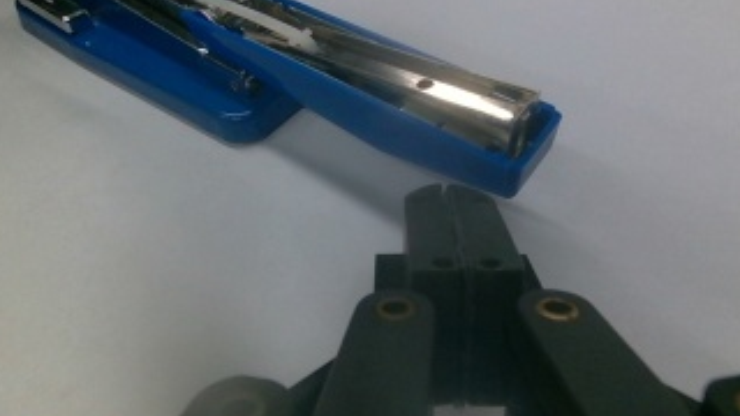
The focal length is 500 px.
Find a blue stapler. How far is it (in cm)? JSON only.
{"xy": [227, 52], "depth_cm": 15.2}
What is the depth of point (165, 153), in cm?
15.8
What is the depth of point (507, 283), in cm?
7.6
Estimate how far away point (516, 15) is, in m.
0.206
